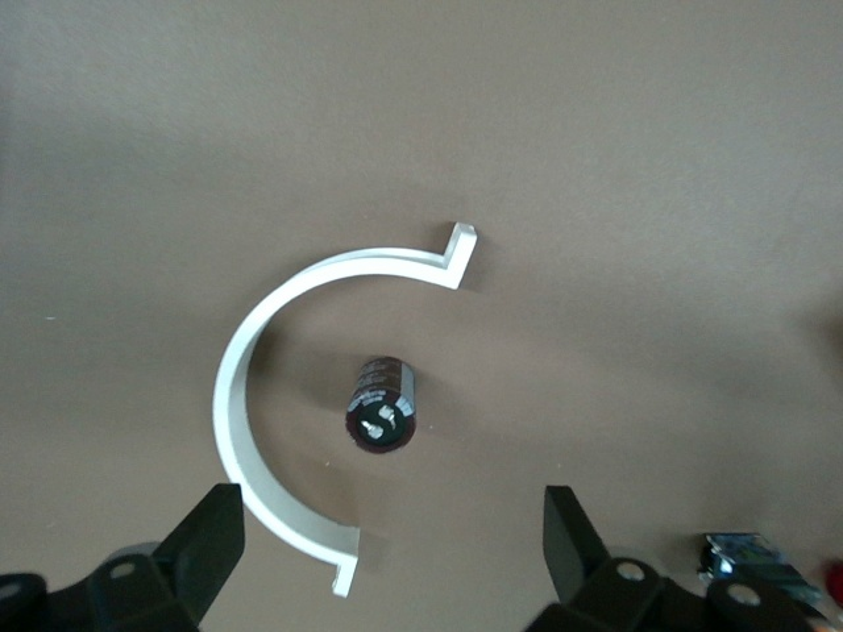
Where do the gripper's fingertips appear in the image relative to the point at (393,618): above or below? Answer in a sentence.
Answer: In the image, the gripper's fingertips are above the point at (393,618).
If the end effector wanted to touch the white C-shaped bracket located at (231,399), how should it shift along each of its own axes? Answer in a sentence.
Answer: The gripper-frame move from the fingertips to the white C-shaped bracket located at (231,399) is 80 mm to the left, 20 mm up and 74 mm forward.
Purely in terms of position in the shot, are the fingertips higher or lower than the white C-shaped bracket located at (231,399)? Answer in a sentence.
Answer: In the shot, the fingertips appear lower than the white C-shaped bracket located at (231,399).
